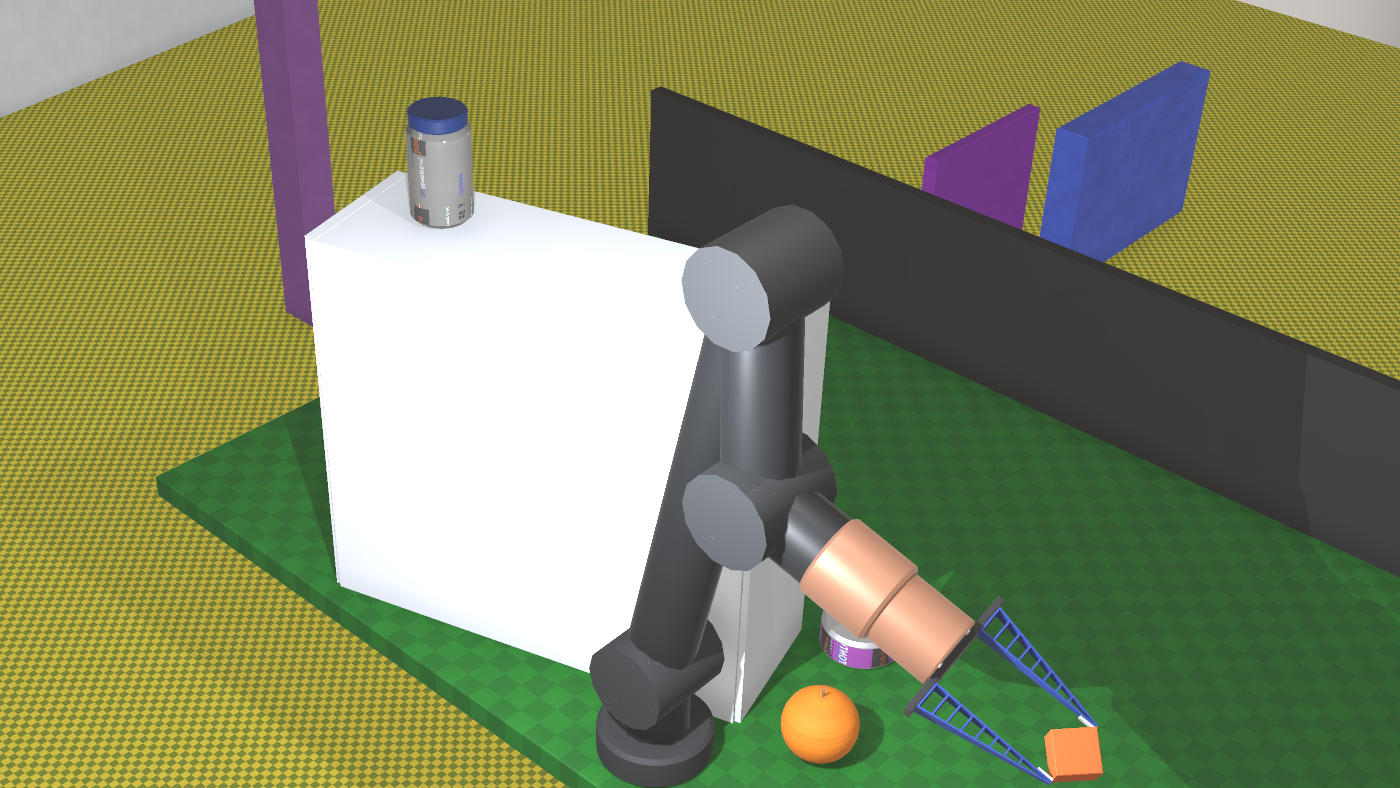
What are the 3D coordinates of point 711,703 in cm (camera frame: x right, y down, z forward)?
(1.1, 30.2, 175.9)

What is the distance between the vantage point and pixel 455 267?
65.06 inches

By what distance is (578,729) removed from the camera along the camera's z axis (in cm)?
174.5

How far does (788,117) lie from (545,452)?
3.527m

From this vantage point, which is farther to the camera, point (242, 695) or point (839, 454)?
point (242, 695)

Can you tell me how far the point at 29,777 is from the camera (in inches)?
113.03

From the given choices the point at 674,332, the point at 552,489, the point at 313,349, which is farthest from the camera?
the point at 313,349

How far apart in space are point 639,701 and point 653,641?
0.065m

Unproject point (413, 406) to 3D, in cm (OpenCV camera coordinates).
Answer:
(-27.5, 1.2, 173.5)

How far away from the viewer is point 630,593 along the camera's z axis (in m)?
1.733

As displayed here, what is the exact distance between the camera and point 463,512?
177.8 cm

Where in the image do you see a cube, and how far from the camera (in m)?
(1073, 754), 1.353 m

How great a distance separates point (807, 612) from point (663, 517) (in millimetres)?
420

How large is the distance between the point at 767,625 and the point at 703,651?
0.121m

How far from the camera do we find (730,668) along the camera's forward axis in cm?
172.5

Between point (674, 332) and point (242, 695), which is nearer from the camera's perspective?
point (674, 332)

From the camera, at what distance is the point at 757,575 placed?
168.3cm

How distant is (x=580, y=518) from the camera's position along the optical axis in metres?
1.713
